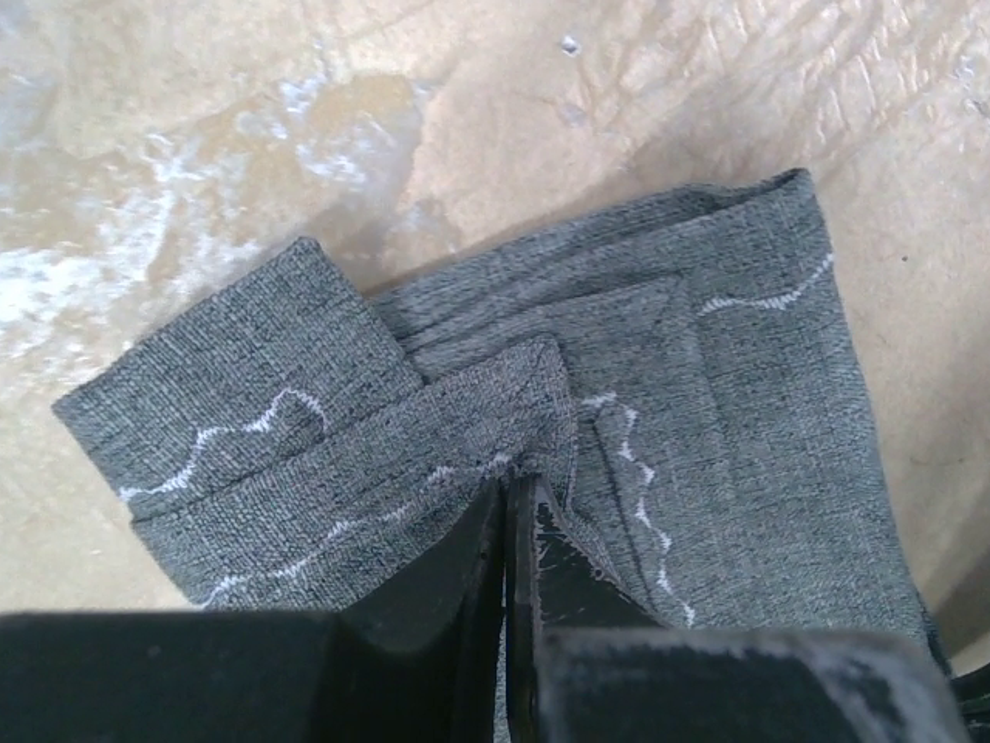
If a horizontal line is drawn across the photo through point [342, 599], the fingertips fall above it.
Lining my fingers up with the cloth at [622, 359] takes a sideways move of 2.3 centimeters to the right.
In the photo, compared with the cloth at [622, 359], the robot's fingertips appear lower.
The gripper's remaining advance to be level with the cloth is 2.1 centimeters.
